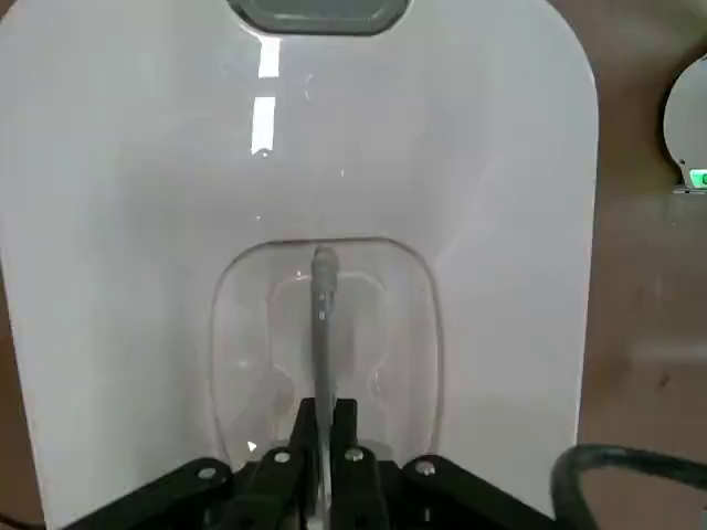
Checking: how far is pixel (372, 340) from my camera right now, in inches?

7.0 inches

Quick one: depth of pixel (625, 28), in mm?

506 millimetres

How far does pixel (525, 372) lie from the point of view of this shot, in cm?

19.3 centimetres

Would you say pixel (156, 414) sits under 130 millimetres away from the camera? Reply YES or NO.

NO

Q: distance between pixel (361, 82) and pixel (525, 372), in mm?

142 millimetres

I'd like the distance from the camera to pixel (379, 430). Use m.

0.185 metres

